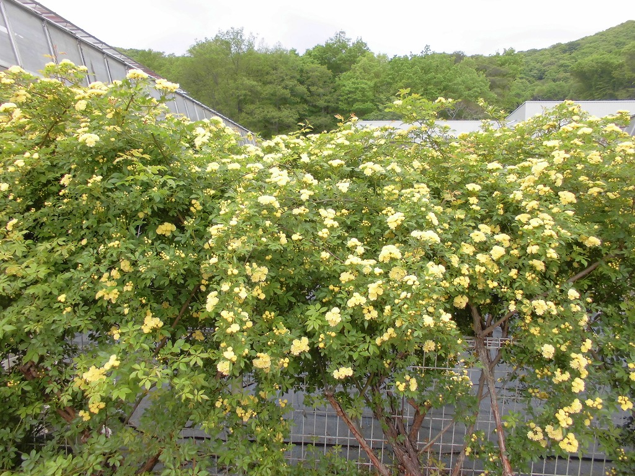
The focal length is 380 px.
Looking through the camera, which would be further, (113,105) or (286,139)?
(286,139)

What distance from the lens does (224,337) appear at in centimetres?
161

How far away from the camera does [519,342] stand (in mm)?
2041

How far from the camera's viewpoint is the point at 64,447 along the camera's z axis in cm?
218

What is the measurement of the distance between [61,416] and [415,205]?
2.21 metres

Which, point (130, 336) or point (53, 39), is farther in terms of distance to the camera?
point (53, 39)

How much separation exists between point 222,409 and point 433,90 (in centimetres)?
3979

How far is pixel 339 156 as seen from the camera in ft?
7.75

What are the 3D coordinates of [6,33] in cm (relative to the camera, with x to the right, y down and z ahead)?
(-444, -292, 548)

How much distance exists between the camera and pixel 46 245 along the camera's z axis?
6.09 ft

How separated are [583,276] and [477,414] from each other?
0.97 m

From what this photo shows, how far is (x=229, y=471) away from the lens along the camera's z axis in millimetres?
2033

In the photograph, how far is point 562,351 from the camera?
1.88 meters

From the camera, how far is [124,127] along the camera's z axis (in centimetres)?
189

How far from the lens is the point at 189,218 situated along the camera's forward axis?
1.95 meters

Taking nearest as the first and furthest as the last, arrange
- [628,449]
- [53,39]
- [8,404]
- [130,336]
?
[130,336]
[8,404]
[628,449]
[53,39]

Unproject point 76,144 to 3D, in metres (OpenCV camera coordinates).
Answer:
(-1.19, -0.46, 1.90)

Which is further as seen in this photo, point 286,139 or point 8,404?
point 286,139

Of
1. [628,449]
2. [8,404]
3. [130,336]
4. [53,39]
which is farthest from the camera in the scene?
[53,39]

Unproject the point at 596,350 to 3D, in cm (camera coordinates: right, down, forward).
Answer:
(145, 58, 199)

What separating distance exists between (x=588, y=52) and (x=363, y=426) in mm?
56165

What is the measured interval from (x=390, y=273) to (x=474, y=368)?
93cm

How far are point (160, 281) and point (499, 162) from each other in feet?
7.18
